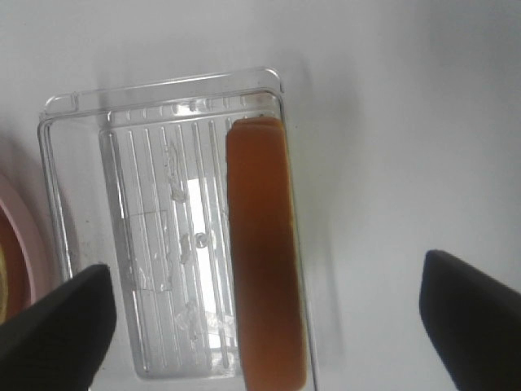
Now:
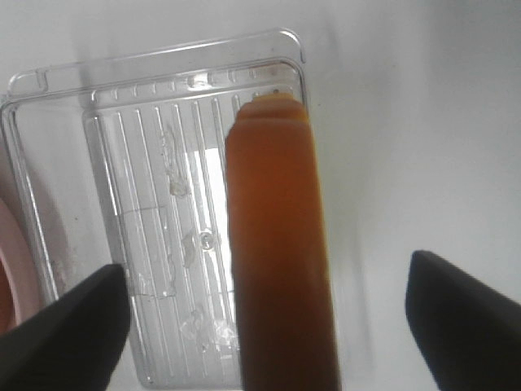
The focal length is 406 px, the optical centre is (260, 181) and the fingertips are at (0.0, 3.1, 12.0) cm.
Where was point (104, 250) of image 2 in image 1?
[111, 248]
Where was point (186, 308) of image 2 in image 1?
[181, 301]
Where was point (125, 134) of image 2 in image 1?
[135, 149]
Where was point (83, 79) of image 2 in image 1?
[102, 101]
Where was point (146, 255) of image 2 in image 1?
[147, 253]
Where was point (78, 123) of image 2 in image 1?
[95, 139]
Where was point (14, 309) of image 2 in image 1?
[29, 287]
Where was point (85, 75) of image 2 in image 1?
[105, 98]
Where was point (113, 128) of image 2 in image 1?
[125, 143]
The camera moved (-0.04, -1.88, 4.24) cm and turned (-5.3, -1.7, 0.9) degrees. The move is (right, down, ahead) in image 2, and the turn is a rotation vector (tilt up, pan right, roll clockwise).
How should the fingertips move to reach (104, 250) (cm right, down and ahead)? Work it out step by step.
Match in image 1: (111, 248)
Lens distortion: small
Without the rotation = (111, 248) rotated by (5.3, 1.7, -0.9) degrees = (127, 212)
Parallax in y = 212 - 250 = -38 px
Pixels from centre = 212 - 181 = 31 px
Depth = (focal length × move down - pixels from centre × move ahead) / parallax = (406 × (-1.88) - 31 × 4.24) / (-38) = (-763.28 - 131.44) / (-38) = -894.72 / (-38) = 23.5 cm
Right of the camera = (x - centre x) × depth / focal length = (104 - 260) × 23.5 / 406 = -9.0 cm
Down from the camera = (y - centre y) × depth / focal length = (250 - 181) × 23.5 / 406 = 4.0 cm
Offset = (right, down, depth) - fingertips = (-9.0, 4.0, 23.5) - (0.0, 3.1, 12.0) = (-9.0, 0.9, 11.5) cm
Would closing now pinch that exact spot? no
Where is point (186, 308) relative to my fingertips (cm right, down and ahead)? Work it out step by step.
Match in image 1: (181, 301)
Lens distortion: small
Without the rotation = (181, 301) rotated by (5.3, 1.7, -0.9) degrees = (197, 262)
Parallax in y = 262 - 308 = -46 px
Pixels from centre = 262 - 181 = 81 px
Depth = (focal length × move down - pixels from centre × move ahead) / parallax = (406 × (-1.88) - 81 × 4.24) / (-46) = (-763.28 - 343.44) / (-46) = -1106.72 / (-46) = 24.1 cm
Right of the camera = (x - centre x) × depth / focal length = (186 - 260) × 24.1 / 406 = -4.4 cm
Down from the camera = (y - centre y) × depth / focal length = (308 - 181) × 24.1 / 406 = 7.5 cm
Offset = (right, down, depth) - fingertips = (-4.4, 7.5, 24.1) - (0.0, 3.1, 12.0) = (-4.4, 4.4, 12.1) cm
Would closing now pinch that exact spot? no
